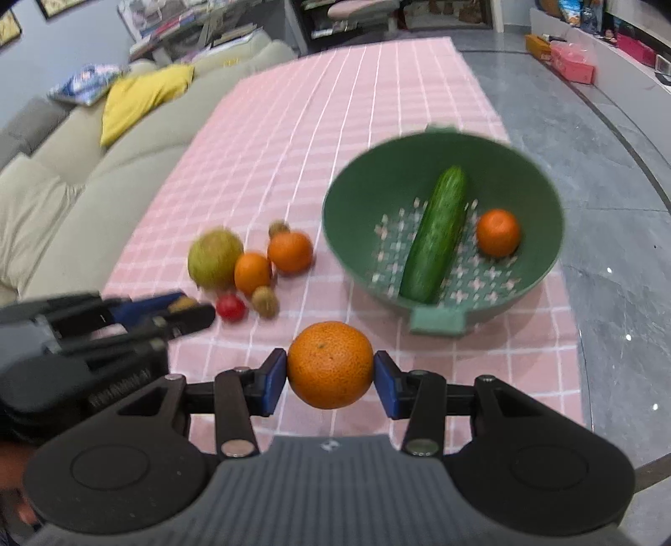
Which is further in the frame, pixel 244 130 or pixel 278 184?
pixel 244 130

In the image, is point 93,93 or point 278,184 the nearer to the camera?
point 278,184

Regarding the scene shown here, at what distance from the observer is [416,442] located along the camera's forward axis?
0.194 ft

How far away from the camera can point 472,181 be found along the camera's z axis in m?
0.285

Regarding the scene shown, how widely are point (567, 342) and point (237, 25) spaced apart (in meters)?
2.780

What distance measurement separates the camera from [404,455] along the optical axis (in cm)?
5.4

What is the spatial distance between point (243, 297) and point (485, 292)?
244 mm

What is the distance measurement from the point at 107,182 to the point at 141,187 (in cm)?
23.5

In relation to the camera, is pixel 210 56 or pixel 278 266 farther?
pixel 210 56

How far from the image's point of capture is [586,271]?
0.612 metres

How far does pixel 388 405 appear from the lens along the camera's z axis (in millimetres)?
101

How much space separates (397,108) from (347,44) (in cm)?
191.5

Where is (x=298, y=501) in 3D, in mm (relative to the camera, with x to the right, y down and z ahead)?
(-5, 36, 42)

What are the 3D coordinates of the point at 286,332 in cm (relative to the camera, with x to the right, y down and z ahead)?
(-4.2, 4.6, 29.4)

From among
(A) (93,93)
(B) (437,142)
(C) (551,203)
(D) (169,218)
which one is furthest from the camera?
(A) (93,93)

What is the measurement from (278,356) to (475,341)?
0.587ft

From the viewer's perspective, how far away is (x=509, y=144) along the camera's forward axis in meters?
0.352

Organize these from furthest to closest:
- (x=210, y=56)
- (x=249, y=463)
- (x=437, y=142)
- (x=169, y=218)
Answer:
(x=210, y=56) → (x=169, y=218) → (x=437, y=142) → (x=249, y=463)

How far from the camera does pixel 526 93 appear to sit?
3.566ft

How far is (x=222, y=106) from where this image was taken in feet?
2.442

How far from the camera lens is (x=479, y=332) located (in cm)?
23.9

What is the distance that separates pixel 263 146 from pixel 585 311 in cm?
79.0

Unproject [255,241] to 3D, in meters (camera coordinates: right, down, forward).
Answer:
(-0.092, -0.050, 0.372)
